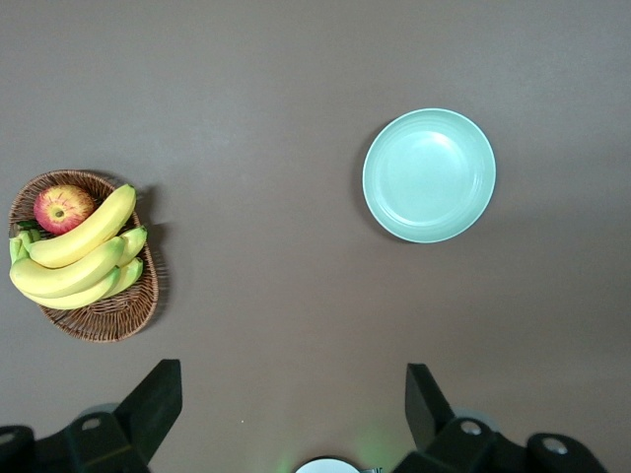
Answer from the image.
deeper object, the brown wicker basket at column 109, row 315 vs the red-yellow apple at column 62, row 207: brown wicker basket
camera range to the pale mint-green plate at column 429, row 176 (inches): 23
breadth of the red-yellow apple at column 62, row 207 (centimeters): 8
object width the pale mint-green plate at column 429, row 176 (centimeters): 20
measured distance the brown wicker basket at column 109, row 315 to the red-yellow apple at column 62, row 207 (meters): 0.20
